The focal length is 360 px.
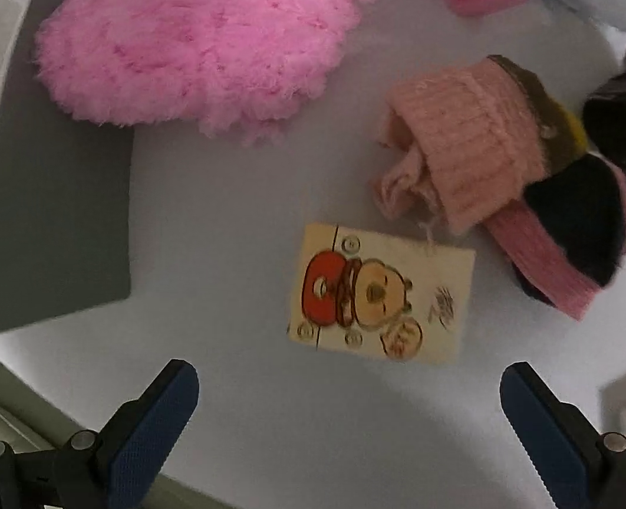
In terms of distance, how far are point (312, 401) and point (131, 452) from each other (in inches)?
5.06

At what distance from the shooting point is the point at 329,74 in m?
0.181

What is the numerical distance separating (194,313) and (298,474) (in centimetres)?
11.0

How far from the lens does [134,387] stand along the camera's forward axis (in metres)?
0.199

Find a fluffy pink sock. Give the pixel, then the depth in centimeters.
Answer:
[201, 45], 13.2 centimeters

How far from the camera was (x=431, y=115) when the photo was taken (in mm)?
117

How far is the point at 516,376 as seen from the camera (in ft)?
0.287

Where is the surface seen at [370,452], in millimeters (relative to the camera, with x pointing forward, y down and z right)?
(179, 109, 30)

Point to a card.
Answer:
[382,295]

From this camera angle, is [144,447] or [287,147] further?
[287,147]

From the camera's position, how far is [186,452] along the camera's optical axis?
19.4 centimetres

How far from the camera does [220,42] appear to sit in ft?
0.439

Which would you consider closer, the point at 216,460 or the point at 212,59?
the point at 212,59

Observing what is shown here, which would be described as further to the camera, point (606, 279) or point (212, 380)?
point (212, 380)

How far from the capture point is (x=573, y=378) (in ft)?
0.535

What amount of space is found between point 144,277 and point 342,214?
0.389 feet

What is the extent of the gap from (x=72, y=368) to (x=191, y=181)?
155mm

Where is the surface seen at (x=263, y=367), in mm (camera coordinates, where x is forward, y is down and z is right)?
(187, 60, -27)

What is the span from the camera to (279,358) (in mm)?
186

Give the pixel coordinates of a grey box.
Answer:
(49, 150)
